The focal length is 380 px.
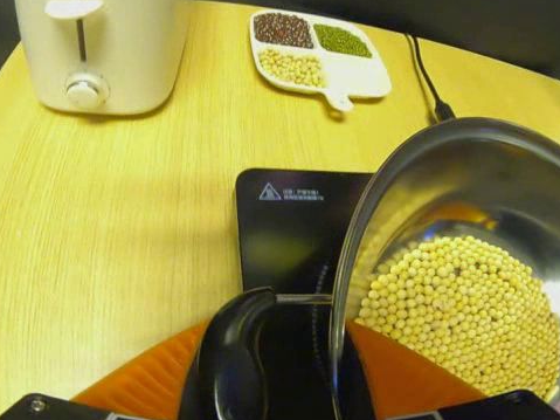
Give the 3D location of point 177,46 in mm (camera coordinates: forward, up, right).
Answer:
(262, 145, -83)

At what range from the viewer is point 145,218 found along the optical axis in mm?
239

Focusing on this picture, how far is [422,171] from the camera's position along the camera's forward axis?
170 mm

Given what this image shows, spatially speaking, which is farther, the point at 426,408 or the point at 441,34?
the point at 441,34

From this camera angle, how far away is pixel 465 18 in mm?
443

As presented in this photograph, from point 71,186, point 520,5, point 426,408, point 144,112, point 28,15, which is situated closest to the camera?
point 426,408

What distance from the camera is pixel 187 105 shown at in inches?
11.74

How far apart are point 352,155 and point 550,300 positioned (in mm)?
216

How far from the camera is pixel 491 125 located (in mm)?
168

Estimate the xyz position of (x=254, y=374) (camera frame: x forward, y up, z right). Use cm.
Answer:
(10.4, -5.7, -0.8)

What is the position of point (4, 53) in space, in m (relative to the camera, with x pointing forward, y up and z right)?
(0.389, 0.241, -0.407)

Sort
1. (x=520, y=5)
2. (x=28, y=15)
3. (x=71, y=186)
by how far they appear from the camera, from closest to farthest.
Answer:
1. (x=28, y=15)
2. (x=71, y=186)
3. (x=520, y=5)

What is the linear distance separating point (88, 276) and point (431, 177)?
0.209m

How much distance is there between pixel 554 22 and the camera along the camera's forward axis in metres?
0.437

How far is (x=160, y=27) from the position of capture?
0.688 feet

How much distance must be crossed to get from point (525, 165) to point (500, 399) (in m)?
0.167

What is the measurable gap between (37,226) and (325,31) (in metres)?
0.385

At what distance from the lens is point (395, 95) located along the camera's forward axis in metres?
0.383

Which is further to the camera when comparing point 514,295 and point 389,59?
point 389,59

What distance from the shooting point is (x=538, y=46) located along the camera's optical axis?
1.617 feet

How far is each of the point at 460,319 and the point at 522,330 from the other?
55 mm

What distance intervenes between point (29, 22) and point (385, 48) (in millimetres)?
413

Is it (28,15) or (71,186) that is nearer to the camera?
(28,15)
